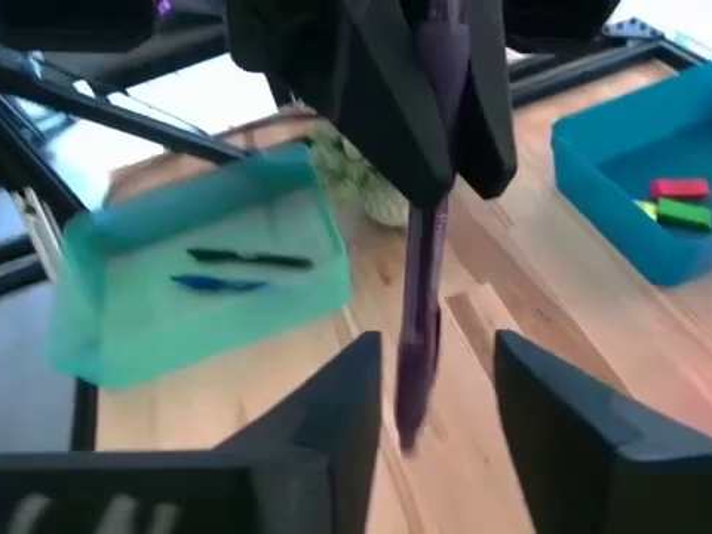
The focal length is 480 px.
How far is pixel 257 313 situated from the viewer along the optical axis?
41.4 cm

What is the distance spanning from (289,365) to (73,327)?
7.58 inches

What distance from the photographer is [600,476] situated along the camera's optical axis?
60mm

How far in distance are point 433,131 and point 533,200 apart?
1.345 ft

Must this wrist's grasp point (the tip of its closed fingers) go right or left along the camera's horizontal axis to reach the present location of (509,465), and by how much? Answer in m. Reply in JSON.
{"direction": "right", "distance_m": 0.087}

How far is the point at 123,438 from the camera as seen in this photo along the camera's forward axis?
0.408m

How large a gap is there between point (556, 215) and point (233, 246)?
335 millimetres

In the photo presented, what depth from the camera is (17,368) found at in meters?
1.604

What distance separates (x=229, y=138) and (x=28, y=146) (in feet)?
0.811

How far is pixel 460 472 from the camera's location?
0.330 metres

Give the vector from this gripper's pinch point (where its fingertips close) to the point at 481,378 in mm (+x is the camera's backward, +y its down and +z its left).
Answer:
(-263, 69, -79)

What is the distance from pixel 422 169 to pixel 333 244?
390 millimetres

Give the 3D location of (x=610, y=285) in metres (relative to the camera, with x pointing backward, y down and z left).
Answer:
(-0.398, 0.016, -0.221)

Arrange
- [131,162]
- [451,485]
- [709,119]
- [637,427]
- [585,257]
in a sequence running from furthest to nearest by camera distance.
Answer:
[131,162] > [709,119] > [585,257] > [451,485] > [637,427]

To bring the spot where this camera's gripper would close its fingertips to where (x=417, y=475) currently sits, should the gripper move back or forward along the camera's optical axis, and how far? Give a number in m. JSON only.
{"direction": "forward", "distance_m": 0.228}

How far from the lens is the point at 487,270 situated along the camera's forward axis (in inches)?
17.21

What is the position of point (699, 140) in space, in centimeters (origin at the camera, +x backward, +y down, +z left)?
(-48.3, -13.7, -37.0)

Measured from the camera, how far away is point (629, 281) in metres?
0.397

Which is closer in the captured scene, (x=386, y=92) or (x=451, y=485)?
(x=386, y=92)

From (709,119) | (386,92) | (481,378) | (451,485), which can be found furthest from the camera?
(709,119)

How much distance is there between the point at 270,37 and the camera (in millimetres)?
124

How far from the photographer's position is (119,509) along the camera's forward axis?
0.121 ft

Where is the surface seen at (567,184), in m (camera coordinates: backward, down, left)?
(-0.460, -0.082, -0.210)

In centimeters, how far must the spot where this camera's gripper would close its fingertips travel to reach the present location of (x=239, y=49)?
9.6

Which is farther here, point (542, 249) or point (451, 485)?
point (542, 249)

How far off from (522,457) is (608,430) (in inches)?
1.13

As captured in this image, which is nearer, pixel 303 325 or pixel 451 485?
pixel 451 485
